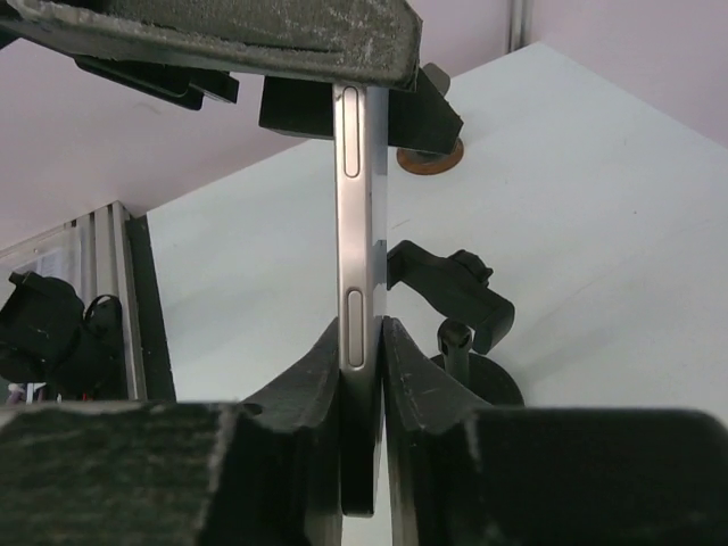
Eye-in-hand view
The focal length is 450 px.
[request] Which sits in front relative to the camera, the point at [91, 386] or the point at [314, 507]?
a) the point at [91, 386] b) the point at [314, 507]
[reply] b
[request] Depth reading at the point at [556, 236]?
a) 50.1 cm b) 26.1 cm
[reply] a
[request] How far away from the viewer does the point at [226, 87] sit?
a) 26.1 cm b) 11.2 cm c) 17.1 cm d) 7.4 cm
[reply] c
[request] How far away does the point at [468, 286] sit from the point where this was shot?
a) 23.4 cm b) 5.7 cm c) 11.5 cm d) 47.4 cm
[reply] a
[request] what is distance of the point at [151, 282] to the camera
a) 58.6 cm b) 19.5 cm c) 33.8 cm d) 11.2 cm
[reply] a
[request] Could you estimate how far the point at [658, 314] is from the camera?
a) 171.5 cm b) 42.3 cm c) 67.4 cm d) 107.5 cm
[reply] b
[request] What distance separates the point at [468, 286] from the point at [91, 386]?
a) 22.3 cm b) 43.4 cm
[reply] b
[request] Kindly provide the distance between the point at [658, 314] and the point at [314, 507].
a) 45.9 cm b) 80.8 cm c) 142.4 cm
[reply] a
